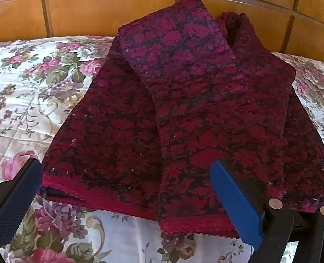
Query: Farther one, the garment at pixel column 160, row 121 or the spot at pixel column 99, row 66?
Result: The spot at pixel column 99, row 66.
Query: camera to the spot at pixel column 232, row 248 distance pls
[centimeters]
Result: Around 17.7 centimeters.
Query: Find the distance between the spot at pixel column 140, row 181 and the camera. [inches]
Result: Around 7.9 inches.
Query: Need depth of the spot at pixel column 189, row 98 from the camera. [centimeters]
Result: Around 25.3 centimeters.
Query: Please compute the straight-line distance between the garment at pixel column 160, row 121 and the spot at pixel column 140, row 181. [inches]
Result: Around 3.3 inches.
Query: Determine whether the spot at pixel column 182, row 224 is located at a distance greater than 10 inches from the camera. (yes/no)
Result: No.
